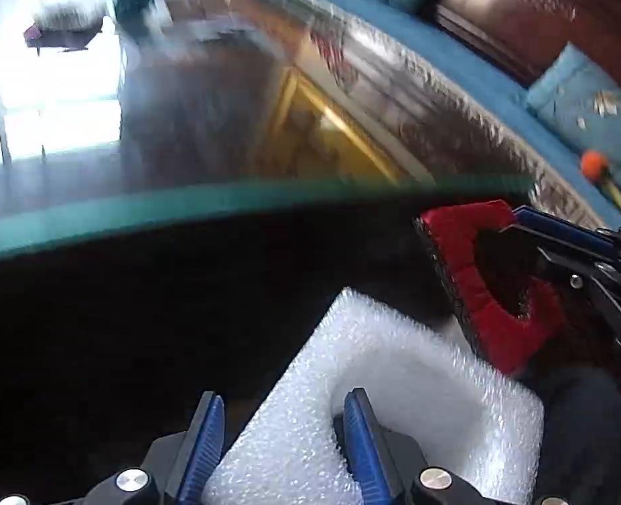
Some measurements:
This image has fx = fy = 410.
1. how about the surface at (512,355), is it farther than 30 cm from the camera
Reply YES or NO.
NO.
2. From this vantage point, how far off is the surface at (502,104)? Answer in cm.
93.0 cm.
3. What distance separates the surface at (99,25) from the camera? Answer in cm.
30.6 cm.
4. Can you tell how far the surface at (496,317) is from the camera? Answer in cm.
13.9 cm.
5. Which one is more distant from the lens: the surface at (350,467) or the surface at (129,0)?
The surface at (129,0).
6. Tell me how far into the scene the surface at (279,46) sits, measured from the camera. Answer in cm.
37.5 cm.
